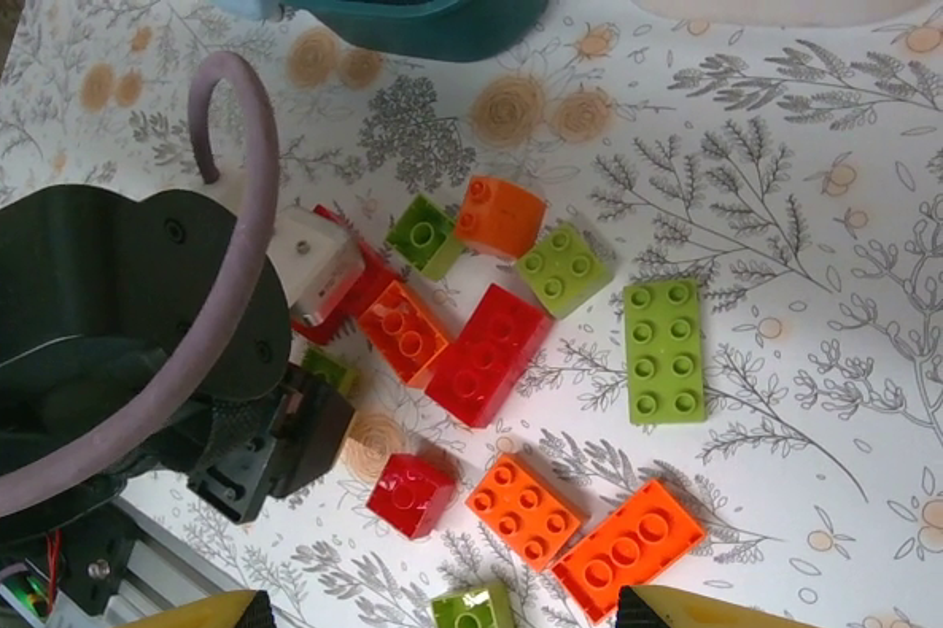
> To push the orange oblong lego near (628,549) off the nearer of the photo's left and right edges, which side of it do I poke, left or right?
Left
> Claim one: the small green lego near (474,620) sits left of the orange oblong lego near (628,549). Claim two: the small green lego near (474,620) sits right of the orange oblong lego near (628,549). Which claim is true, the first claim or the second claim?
The first claim
